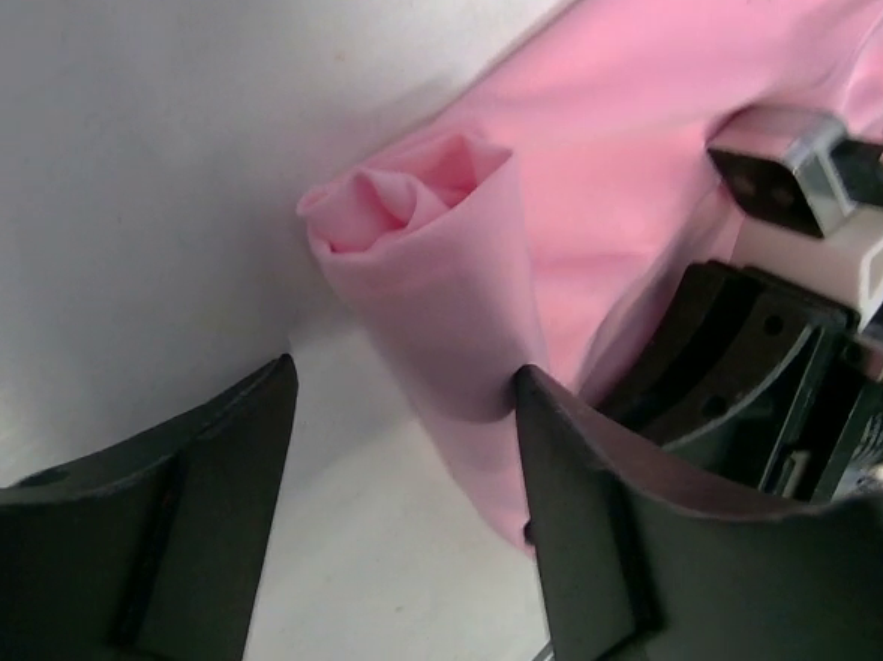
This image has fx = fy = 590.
- the pink cloth at 523,233 side-to-side offset: 1.2 inches right.
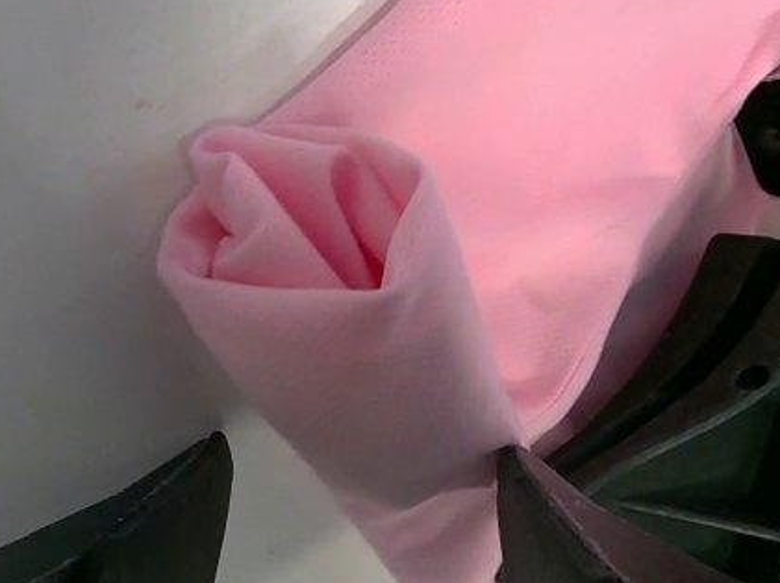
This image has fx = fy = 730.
- the pink cloth at 406,258 side-to-side offset: 0.3 inches right.
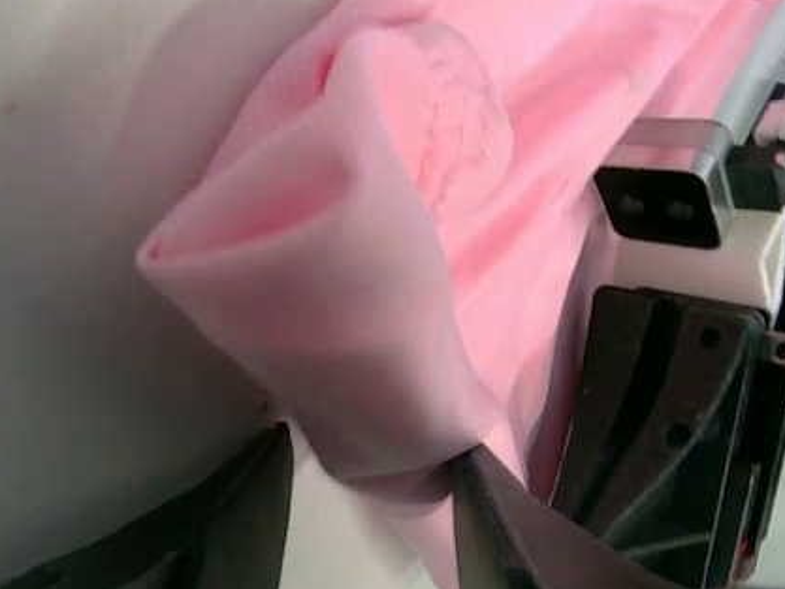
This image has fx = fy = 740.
- the pink cloth at 375,243 side-to-side offset: 0.1 inches right.
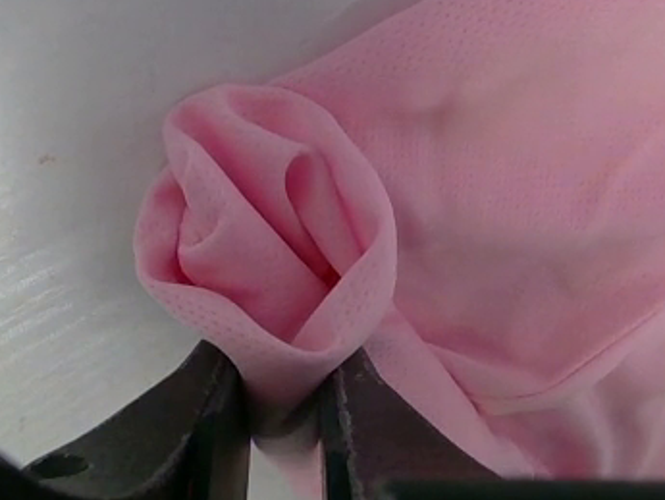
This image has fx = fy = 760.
- the pink cloth at 613,195 side-to-side offset: 2.7 inches right.
